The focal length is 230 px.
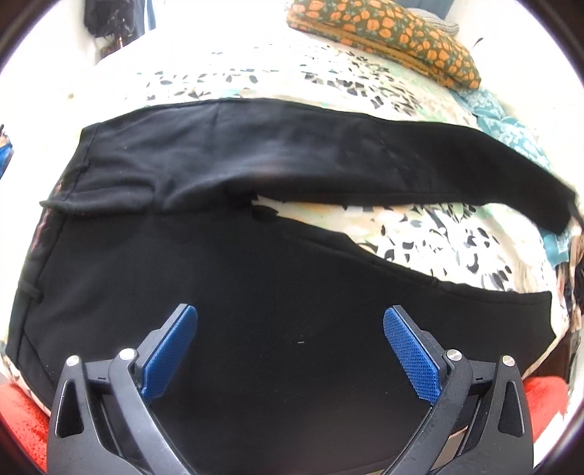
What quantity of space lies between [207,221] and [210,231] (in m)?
0.01

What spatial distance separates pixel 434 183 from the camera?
0.955ft

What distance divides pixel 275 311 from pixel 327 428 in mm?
103

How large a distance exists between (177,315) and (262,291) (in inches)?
2.87

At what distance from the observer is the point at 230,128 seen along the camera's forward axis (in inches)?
9.37

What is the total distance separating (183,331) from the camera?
0.299ft

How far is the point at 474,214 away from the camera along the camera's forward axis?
0.30 m

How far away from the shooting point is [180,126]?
0.736ft

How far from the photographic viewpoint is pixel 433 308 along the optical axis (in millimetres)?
182

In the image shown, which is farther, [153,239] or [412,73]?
[412,73]

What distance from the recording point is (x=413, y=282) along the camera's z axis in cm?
18.3

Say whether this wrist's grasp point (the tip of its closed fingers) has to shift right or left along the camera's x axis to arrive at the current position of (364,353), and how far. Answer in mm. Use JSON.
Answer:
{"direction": "right", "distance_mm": 59}

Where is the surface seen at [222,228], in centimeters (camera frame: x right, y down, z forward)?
(-5.0, -1.0, 16.5)

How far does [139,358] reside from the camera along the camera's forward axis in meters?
0.06

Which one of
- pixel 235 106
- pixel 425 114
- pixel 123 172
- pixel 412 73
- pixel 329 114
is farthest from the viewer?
pixel 412 73

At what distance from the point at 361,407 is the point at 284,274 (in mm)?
125

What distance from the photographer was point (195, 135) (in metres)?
0.22

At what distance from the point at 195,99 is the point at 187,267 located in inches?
11.12

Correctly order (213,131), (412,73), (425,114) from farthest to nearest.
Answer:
(412,73) → (425,114) → (213,131)

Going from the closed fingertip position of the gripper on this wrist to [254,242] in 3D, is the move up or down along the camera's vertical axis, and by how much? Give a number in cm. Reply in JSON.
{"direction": "up", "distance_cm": 3.4}

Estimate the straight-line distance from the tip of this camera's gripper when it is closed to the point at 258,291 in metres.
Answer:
0.03

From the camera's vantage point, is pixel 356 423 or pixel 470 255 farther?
pixel 470 255

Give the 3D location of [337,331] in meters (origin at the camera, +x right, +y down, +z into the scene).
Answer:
(0.036, 0.067, 0.157)

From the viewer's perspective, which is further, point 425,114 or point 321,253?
point 425,114

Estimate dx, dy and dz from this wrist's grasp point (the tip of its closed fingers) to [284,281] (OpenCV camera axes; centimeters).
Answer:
(-0.3, -0.6, 3.2)

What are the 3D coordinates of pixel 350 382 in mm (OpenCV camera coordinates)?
(47, 106, 142)

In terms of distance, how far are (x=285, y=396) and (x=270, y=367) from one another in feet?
0.08
